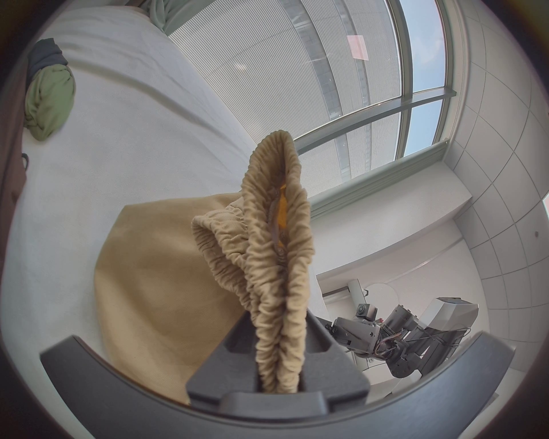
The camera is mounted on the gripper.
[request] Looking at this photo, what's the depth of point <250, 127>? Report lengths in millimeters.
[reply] 1105 mm
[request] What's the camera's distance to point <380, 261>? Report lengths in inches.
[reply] 82.3 in
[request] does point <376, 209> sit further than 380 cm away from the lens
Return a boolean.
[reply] false
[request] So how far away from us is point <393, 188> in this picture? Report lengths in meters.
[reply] 1.760 m
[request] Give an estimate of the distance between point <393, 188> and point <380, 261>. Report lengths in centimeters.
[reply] 118.7 cm
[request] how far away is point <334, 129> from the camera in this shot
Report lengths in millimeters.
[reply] 1158 mm
